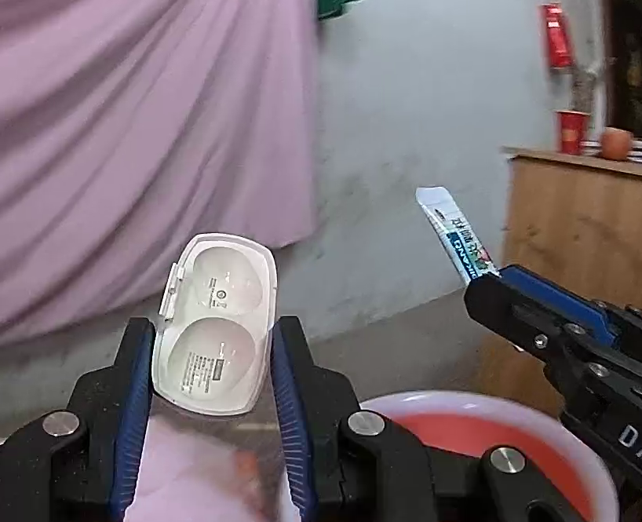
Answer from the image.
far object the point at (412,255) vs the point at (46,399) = the point at (412,255)
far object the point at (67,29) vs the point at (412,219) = the point at (412,219)
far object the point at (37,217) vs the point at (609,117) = the point at (609,117)
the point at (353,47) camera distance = 4.7 feet
